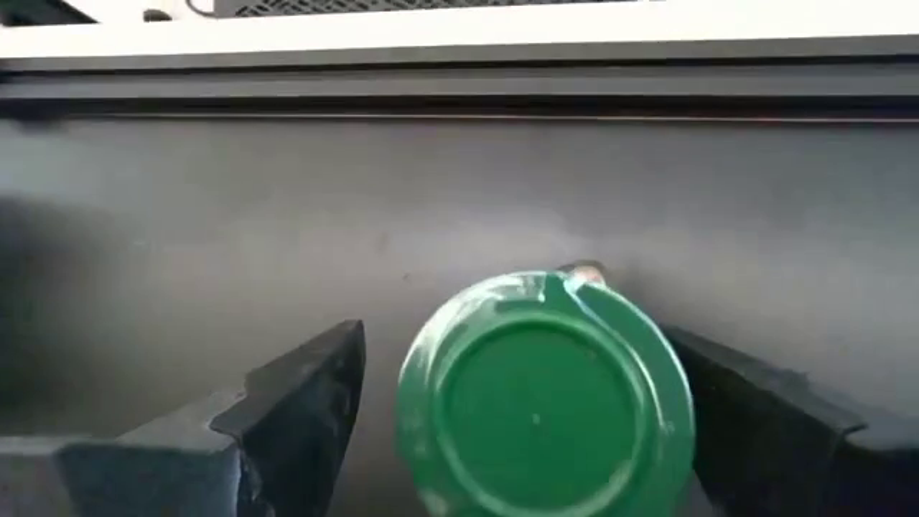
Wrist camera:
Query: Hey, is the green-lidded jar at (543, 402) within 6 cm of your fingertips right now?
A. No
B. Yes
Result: B. Yes
